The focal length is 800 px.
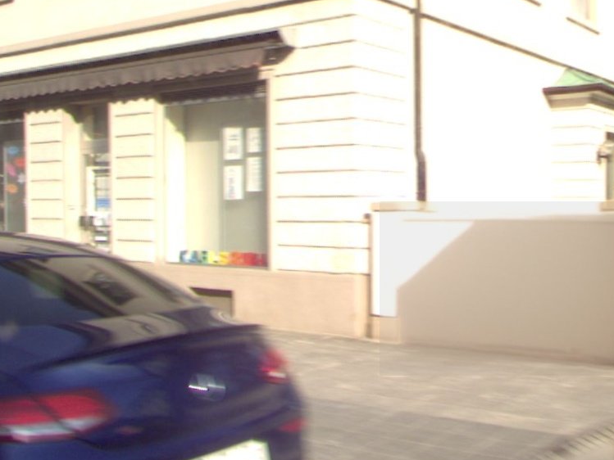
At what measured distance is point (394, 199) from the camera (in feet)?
30.9

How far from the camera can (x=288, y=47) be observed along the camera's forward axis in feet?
31.0

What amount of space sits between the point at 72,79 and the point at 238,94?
297cm

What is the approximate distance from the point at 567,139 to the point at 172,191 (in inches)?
248

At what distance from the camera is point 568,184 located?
12.7 metres

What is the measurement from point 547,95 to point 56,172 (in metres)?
7.72

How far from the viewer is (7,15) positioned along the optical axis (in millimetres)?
13191

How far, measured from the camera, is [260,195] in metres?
10.5

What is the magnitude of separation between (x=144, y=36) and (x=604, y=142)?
734 cm

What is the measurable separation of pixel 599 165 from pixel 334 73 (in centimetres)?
592

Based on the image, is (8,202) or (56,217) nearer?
(56,217)

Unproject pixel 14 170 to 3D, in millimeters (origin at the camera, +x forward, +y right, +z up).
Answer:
(14052, -4783, 956)

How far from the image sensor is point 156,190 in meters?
11.1

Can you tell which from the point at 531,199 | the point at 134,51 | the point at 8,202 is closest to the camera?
the point at 134,51

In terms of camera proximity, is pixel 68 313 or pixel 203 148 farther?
pixel 203 148

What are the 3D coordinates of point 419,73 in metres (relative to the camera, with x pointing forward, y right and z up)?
(9.65, 1.38, 1.84)

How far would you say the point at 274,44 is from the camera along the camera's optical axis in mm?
9275

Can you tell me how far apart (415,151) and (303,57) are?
5.64 feet

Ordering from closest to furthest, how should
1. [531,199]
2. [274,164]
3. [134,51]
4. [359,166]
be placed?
[359,166] < [274,164] < [134,51] < [531,199]

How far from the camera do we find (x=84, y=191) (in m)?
12.4

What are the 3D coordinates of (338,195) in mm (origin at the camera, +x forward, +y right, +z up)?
(9026, 377, 378)

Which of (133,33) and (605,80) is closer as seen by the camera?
(133,33)

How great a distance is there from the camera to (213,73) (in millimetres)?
10248
